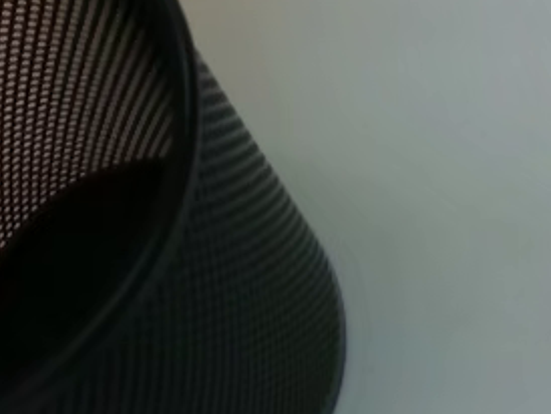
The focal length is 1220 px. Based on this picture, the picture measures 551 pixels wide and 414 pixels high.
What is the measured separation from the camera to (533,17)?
0.850ft

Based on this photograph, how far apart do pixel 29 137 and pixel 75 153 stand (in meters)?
0.015

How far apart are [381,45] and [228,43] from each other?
3.5 centimetres

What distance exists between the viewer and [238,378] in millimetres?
189

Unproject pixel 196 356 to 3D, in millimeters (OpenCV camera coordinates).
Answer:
(-11, 21, 172)

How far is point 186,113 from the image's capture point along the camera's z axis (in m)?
0.152

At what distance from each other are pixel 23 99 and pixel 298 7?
0.075 metres

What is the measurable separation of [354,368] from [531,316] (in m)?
0.035

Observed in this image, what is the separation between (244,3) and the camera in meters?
0.280

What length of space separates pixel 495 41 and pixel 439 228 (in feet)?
0.142

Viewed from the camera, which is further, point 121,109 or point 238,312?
point 121,109

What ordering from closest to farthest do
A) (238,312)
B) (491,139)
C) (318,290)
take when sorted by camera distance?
1. (238,312)
2. (318,290)
3. (491,139)

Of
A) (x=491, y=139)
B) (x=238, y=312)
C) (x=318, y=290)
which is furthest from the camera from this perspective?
(x=491, y=139)

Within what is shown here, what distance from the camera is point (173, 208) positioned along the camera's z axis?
0.488 feet

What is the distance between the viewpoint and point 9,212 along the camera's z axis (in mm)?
252

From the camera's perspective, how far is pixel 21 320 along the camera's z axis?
25.5 cm

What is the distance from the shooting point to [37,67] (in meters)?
0.219

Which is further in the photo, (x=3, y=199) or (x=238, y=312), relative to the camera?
(x=3, y=199)

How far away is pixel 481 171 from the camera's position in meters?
0.249

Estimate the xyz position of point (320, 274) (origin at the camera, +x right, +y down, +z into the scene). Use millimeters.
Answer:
(8, 13, 230)

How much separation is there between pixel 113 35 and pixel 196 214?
0.062 meters

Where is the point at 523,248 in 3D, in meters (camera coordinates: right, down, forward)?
(0.048, 0.008, 0.241)
